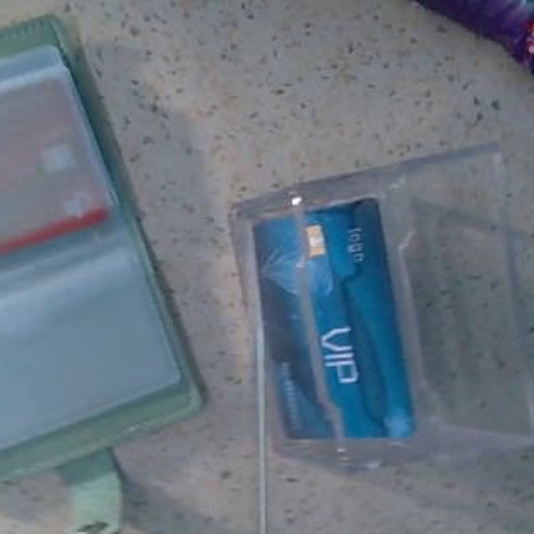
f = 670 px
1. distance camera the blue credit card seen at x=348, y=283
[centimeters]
24.0 centimeters
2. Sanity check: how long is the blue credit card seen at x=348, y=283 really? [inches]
3.4 inches
